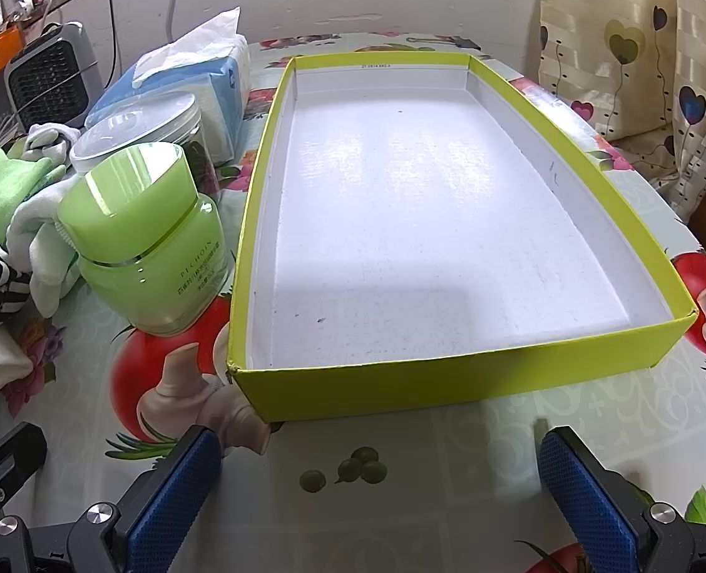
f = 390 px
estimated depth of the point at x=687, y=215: 0.59 m.
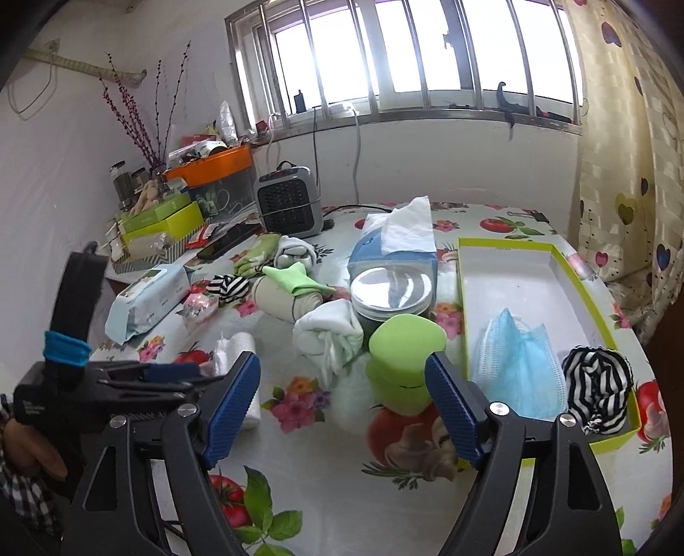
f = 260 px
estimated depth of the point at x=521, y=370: 0.16 m.
